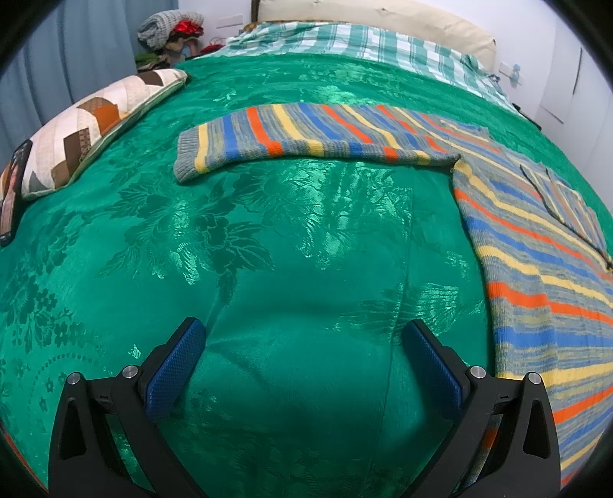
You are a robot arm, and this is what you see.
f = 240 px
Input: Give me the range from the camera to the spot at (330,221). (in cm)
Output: 12.5
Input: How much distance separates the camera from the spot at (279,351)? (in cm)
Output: 8.5
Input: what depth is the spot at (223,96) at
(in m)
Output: 0.270
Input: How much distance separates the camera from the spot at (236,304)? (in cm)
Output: 9.6
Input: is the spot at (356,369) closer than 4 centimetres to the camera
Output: nope
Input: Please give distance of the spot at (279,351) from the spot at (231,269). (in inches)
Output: 1.7
